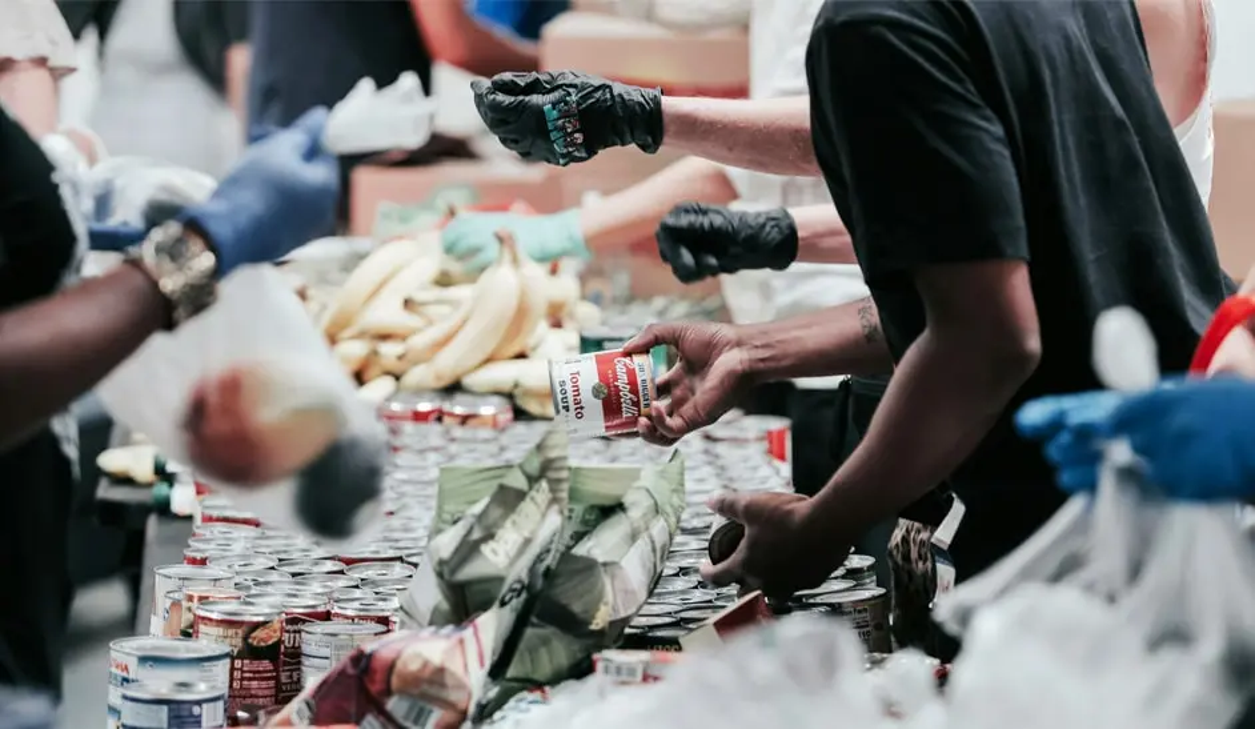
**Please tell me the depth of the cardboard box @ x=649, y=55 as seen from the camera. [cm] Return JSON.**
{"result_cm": 393.2}

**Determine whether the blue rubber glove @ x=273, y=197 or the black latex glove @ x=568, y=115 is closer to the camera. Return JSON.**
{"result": "blue rubber glove"}

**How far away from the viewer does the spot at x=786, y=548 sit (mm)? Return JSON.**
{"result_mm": 2081}

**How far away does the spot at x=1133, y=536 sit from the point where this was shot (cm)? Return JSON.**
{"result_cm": 166.8}

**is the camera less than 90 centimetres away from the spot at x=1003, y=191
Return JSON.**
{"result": false}

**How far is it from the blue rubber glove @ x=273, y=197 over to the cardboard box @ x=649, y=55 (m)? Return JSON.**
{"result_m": 2.132}

